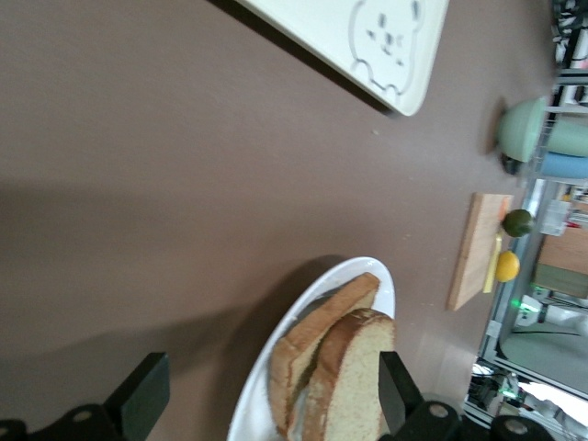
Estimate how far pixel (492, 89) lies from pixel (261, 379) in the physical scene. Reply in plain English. Pixel (261, 379) and pixel (492, 89) are 59.0 cm apart.
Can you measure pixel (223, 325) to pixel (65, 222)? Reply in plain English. Straight-line distance, pixel (223, 325) to pixel (65, 222): 11.8 cm.
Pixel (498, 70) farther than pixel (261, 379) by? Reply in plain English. Depth-wise, pixel (498, 70) exceeds pixel (261, 379) by 33.8 cm.
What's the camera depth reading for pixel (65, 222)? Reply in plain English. The range from the camera to pixel (65, 222) is 14.5 cm.
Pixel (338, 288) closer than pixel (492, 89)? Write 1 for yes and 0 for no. 1
